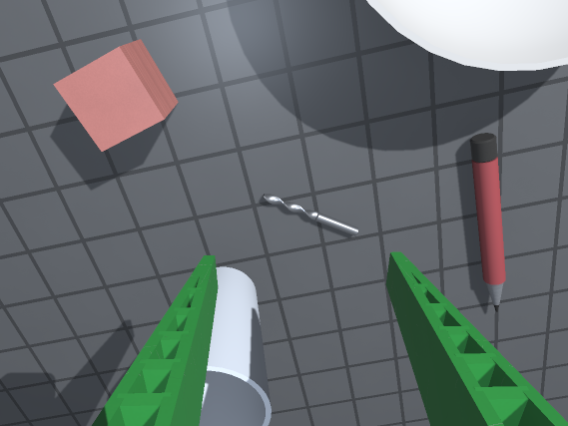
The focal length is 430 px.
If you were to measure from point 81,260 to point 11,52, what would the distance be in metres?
0.139

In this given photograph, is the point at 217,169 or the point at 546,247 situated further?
the point at 546,247

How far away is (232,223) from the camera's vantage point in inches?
11.33

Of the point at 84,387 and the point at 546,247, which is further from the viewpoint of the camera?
the point at 84,387

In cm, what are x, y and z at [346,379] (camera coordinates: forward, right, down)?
(35.9, 5.2, 13.9)

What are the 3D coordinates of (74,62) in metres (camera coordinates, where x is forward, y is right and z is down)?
(0.237, -0.118, -0.085)

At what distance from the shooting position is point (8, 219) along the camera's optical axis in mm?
280

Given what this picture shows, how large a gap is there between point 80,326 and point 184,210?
0.435 ft

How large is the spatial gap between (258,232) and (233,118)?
0.264ft

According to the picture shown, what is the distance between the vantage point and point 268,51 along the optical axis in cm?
23.8

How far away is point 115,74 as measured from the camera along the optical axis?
0.669 feet

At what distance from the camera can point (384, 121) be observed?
0.851 ft

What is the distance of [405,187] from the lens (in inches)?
11.03

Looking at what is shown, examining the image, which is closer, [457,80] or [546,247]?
[457,80]

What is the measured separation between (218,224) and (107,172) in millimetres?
78

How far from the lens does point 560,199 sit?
0.946ft

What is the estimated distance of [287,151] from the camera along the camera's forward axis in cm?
26.6
